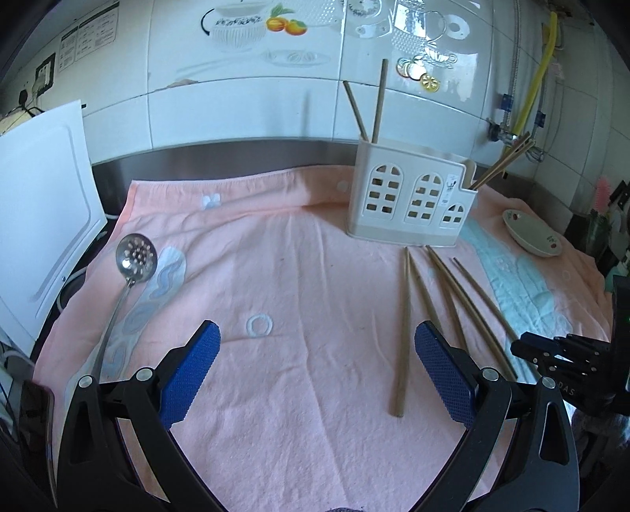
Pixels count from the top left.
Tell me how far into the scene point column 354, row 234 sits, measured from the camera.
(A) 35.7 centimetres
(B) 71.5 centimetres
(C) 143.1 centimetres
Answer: (A) 35.7 centimetres
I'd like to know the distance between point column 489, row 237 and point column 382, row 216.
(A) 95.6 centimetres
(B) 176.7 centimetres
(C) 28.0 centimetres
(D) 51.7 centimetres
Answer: (C) 28.0 centimetres
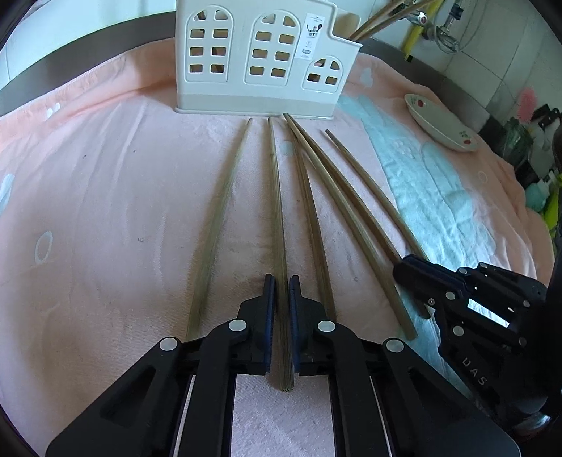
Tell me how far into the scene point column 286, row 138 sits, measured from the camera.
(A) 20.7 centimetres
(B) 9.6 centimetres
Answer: (A) 20.7 centimetres
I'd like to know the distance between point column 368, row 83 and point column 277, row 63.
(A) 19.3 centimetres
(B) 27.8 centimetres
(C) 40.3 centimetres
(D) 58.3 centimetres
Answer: (B) 27.8 centimetres
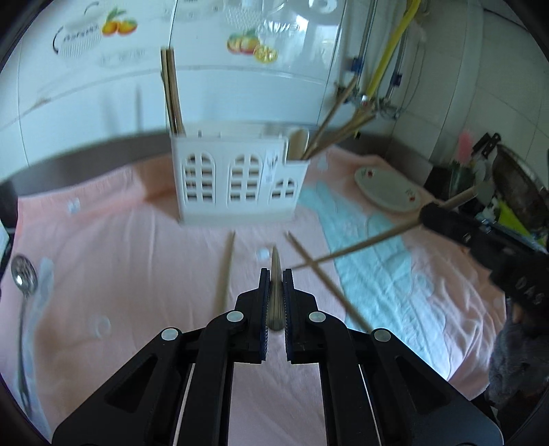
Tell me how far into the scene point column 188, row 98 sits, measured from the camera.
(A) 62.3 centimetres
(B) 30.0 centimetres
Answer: (B) 30.0 centimetres
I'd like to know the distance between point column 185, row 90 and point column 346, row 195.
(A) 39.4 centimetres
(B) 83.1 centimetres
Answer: (A) 39.4 centimetres
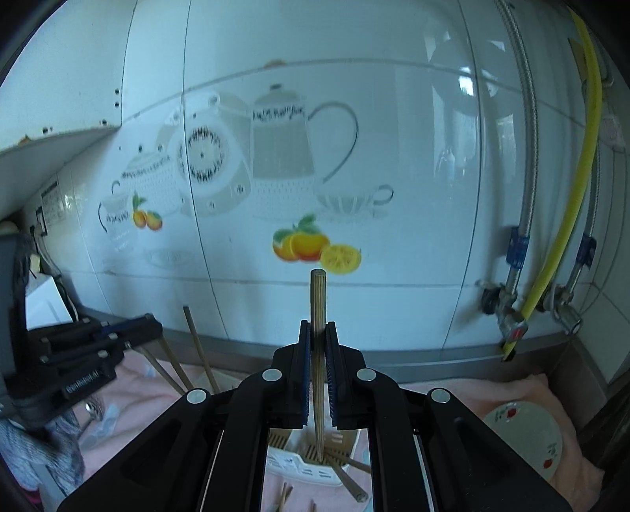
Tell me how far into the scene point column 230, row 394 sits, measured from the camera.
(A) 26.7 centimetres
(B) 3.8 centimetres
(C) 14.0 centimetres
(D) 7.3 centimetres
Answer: (D) 7.3 centimetres
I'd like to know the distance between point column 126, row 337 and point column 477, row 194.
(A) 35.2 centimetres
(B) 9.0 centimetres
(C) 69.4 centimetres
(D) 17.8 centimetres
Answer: (A) 35.2 centimetres
